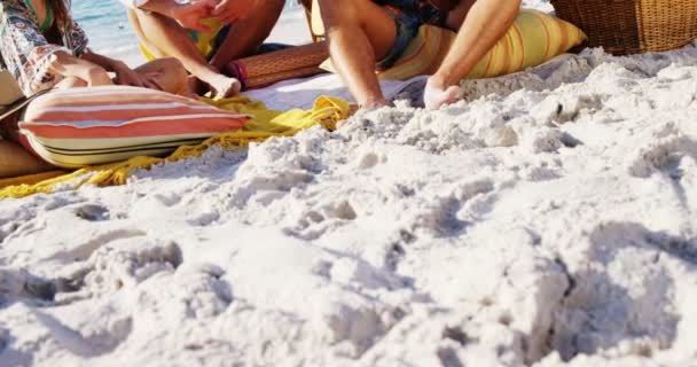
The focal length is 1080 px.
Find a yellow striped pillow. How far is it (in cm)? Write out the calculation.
Position in the image: (501, 57)
Edge pixels: (322, 67), (584, 34)
Span in pixels = √((584 - 322)² + (67 - 34)²) = 264 px
True span ≈ 59.1 cm
Distance = focal length · true span / span in pixels = 1080 · 59.1 / 264 = 241.8 cm
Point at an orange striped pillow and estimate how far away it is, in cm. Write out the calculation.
Position in the image: (117, 125)
Edge pixels: (21, 130), (248, 118)
Span in pixels = √((248 - 21)² + (130 - 118)²) = 227 px
True span ≈ 43.6 cm
Distance = focal length · true span / span in pixels = 1080 · 43.6 / 227 = 207.4 cm
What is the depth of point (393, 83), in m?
2.406
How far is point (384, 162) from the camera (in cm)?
188.8
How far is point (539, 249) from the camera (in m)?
1.523
